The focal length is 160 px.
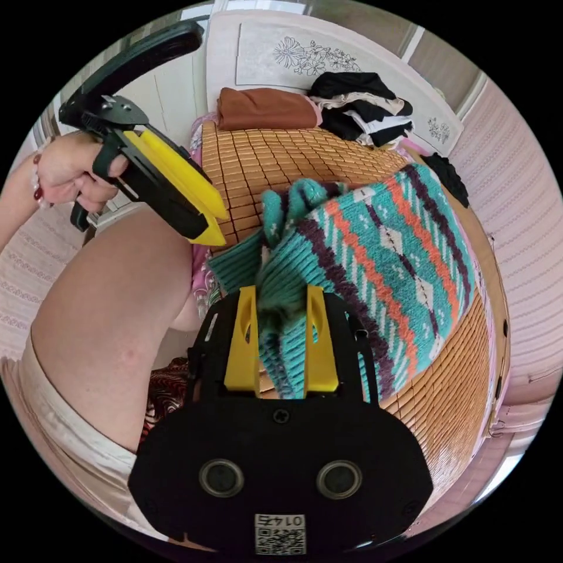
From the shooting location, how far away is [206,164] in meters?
0.246

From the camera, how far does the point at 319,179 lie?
27.5cm
